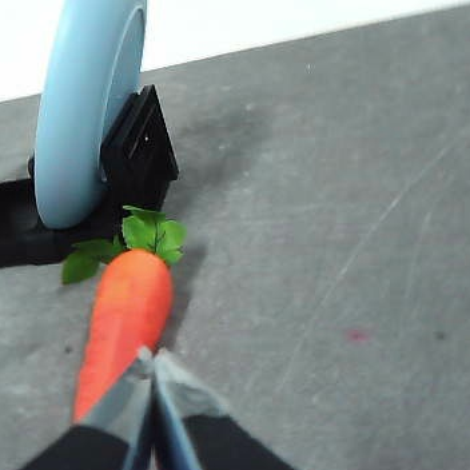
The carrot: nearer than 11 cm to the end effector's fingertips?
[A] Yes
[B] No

B

